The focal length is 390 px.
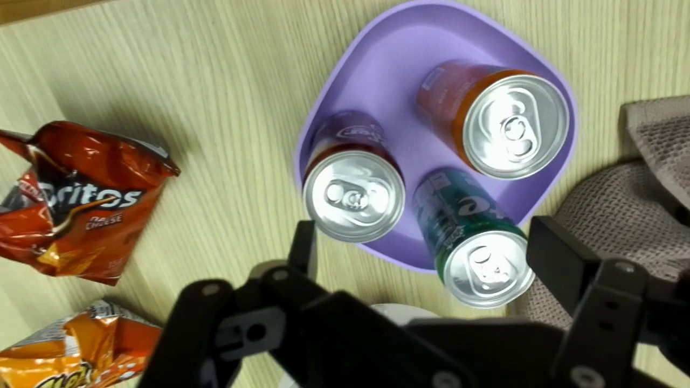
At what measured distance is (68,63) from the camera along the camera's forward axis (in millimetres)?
278

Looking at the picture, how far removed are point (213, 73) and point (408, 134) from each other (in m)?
0.152

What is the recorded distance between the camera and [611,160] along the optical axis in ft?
1.064

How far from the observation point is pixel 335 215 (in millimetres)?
215

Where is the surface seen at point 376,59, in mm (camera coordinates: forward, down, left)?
(284, -94, -20)

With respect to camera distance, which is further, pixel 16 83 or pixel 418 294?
pixel 418 294

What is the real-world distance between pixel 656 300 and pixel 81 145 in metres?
0.297

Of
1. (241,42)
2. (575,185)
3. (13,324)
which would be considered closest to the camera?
(241,42)

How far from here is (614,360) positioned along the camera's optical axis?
7.2cm

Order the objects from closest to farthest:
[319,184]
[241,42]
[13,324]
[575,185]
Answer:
[319,184]
[241,42]
[575,185]
[13,324]

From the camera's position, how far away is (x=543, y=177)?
303 mm

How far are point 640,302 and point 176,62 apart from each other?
29.3 centimetres

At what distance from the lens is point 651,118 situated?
0.305 meters

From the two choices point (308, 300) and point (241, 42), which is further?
point (241, 42)

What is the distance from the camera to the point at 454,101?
0.211m

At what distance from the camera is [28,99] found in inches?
11.25

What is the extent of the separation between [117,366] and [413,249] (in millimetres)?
268

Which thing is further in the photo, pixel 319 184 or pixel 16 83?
pixel 16 83

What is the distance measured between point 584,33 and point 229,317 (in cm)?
31.0

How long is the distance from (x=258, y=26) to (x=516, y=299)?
32.6 centimetres

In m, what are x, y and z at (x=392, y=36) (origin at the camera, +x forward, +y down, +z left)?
(0.278, -0.108, -0.031)

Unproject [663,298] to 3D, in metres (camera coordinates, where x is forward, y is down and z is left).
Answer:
(0.105, 0.029, -0.084)

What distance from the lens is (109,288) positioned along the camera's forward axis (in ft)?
1.145
